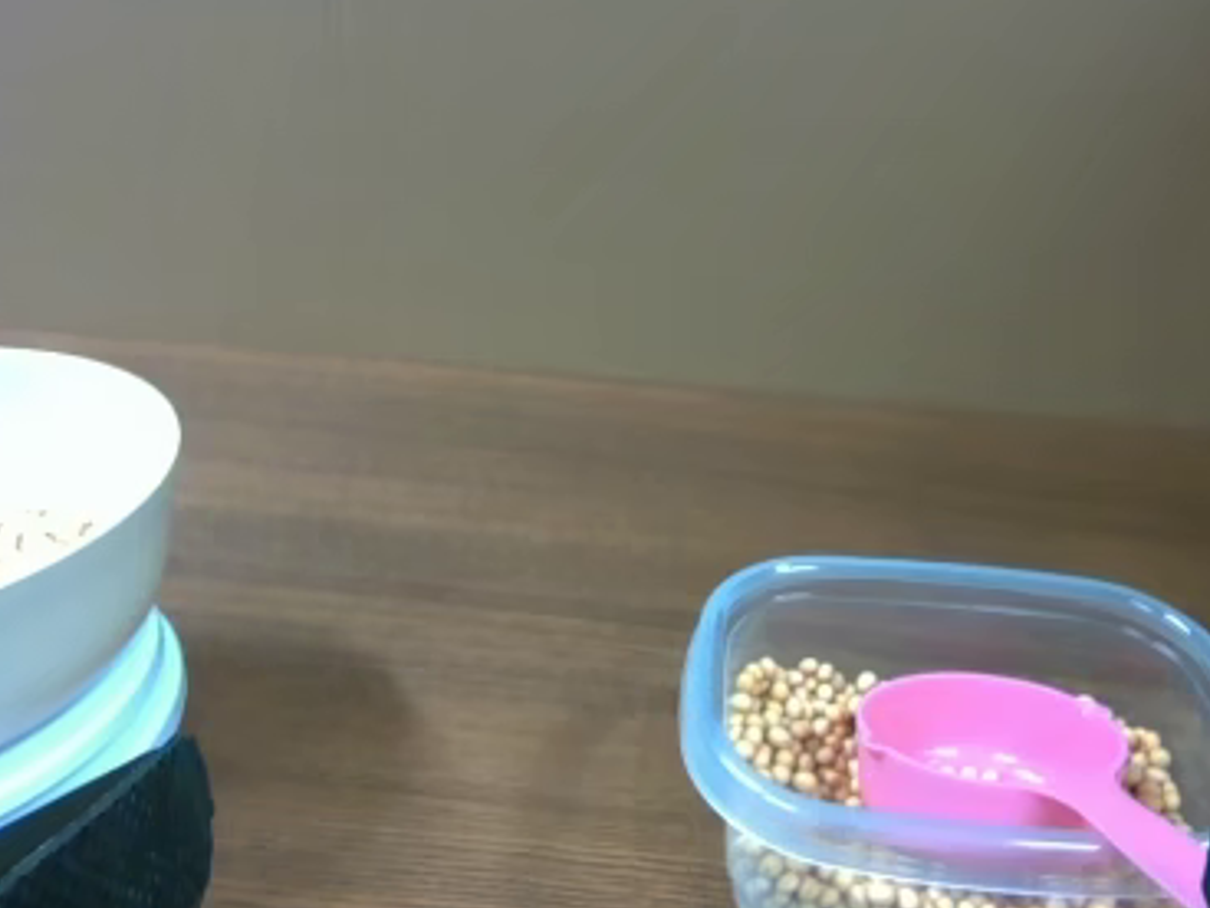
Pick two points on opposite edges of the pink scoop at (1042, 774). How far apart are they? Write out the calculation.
Real size: about 8.6 cm
Opposite edges: (858, 709), (1162, 816)
Size in pixels = sqrt((1162 - 858)^2 + (816 - 709)^2) = 322 px
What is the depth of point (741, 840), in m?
0.276
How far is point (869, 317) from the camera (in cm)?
62.0
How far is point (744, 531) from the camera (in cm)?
49.4
